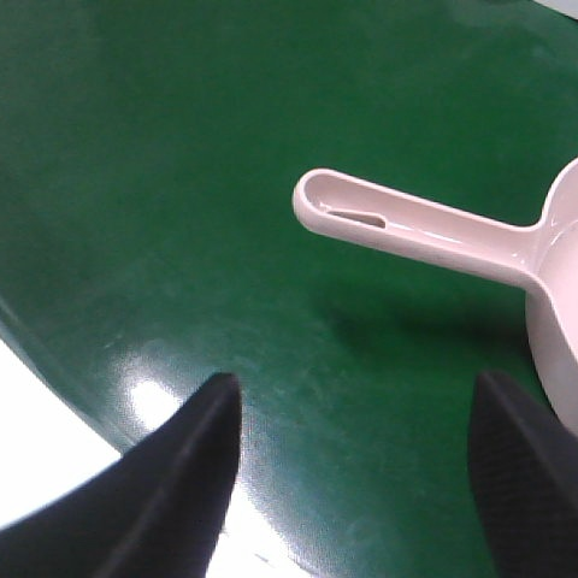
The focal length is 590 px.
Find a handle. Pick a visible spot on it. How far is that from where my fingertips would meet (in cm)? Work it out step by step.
Where the fingertips would meet: at (361, 409), depth: about 12.0 cm
Handle: at (344, 207), depth: about 27.4 cm
Forward = object depth - fingertip depth = 27.4 - 12.0 = 15.4 cm
Right of the fingertips: about -0.7 cm
Down from the fingertips: about -5.5 cm
Straight-line distance = sqrt(forward^2 + right^2 + down^2) = sqrt(15.4^2 + (-0.7)^2 + (-5.5)^2) = 16.4 cm
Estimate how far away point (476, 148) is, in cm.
42.7
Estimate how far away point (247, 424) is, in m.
0.298
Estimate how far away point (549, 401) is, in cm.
31.1
